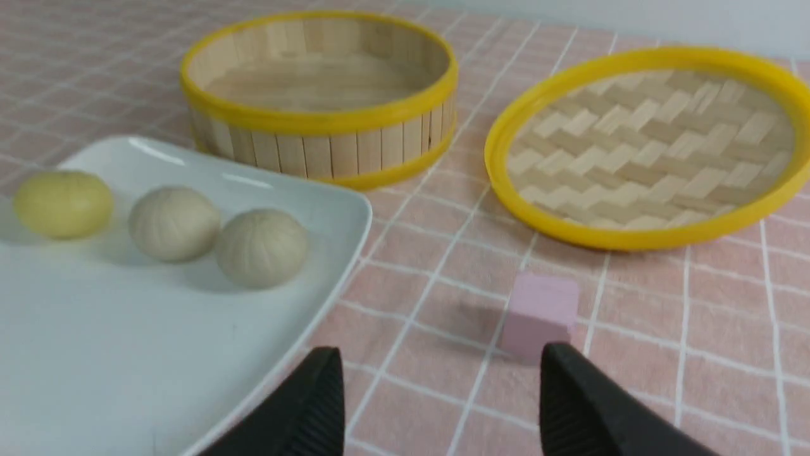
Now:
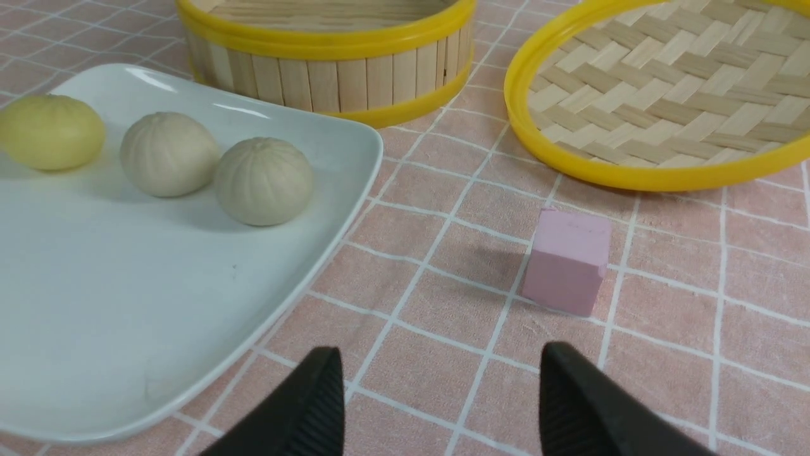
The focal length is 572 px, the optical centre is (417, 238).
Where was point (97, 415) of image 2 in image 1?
out of view
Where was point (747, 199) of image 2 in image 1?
[709, 255]
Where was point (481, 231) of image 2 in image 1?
[463, 288]
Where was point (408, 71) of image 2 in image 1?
[395, 140]
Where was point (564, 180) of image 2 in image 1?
[540, 239]
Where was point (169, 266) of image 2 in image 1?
[174, 327]
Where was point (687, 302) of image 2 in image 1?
[652, 353]
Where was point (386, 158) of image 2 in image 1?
[375, 220]
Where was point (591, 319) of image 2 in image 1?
hidden
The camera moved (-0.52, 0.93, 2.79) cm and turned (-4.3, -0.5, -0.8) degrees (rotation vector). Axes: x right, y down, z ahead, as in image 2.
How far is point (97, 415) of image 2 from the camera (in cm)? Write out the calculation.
Match in image 1: out of view, so can't triangulate
Depth by eye: about 23.3 cm
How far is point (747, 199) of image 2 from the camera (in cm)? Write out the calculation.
Match in image 1: (709, 255)
Lens distortion: small
Without the rotation = (709, 255) rotated by (4.3, 0.5, 0.8) degrees = (715, 216)
Shift in x = 715 - 747 = -32 px
Pixels from centre = 715 - 417 = 298 px
Depth = (focal length * move right - pixels from centre * move ahead) / shift = (572 * (-0.52) - 298 * 2.79) / (-32) = (-297.44 - 831.42) / (-32) = -1128.86 / (-32) = 35.3 cm
